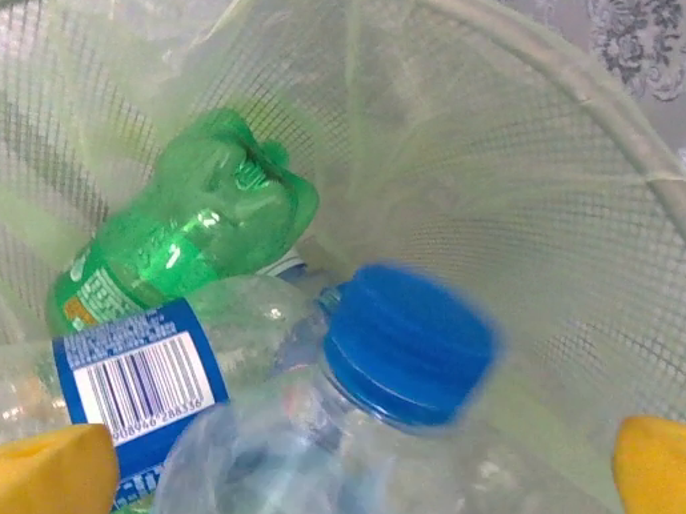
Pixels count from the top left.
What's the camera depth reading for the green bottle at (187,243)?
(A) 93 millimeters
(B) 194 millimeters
B

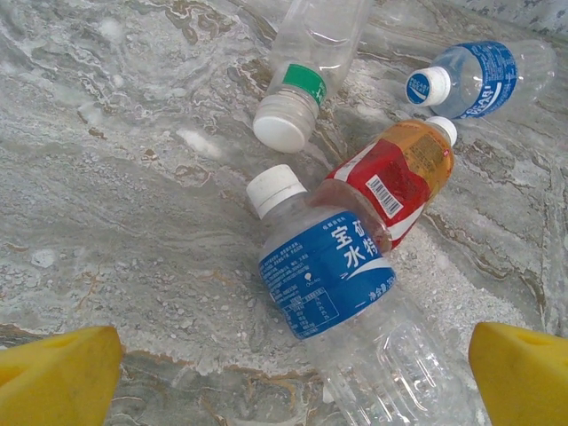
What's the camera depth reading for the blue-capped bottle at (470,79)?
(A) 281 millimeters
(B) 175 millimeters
A

